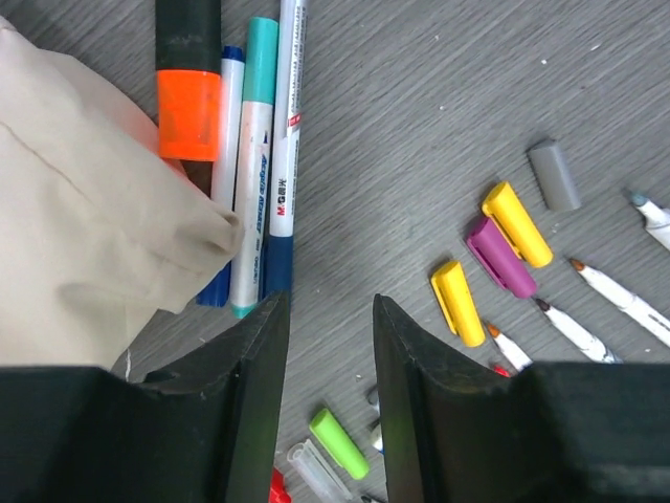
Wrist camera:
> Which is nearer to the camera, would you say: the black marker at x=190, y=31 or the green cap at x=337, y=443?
Of the black marker at x=190, y=31 and the green cap at x=337, y=443, the lower depth value goes to the black marker.
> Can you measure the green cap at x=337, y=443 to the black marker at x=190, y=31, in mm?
The distance separating the green cap at x=337, y=443 and the black marker at x=190, y=31 is roughly 191 millimetres.
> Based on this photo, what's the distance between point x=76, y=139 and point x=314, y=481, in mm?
The direct distance between point x=76, y=139 and point x=314, y=481 works out to 192 millimetres.
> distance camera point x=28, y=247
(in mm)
Seen from the camera, point x=28, y=247 lies at a depth of 128 millimetres.
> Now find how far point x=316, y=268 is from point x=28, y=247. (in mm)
A straight line from point x=28, y=247 to point x=316, y=268 would be 108 millimetres long.
